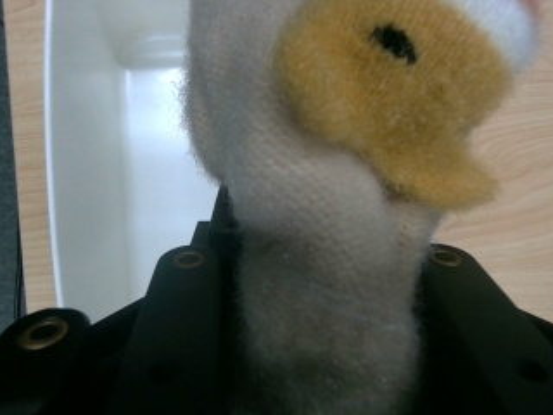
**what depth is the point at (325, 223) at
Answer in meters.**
Around 0.062 meters.

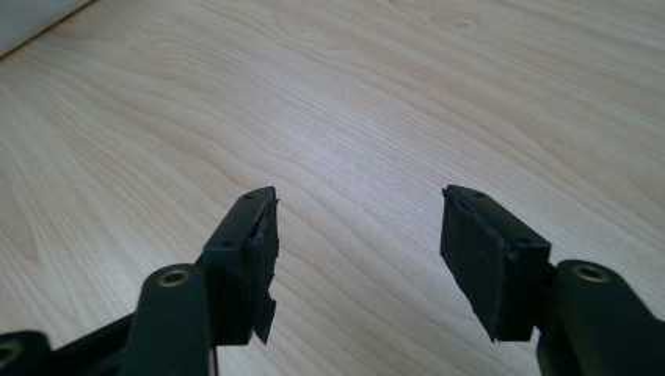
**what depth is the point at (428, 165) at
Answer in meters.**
Around 0.194 meters.

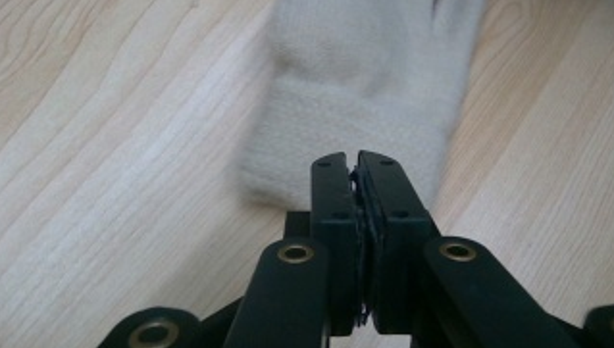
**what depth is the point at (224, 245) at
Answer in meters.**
Around 0.158 meters.

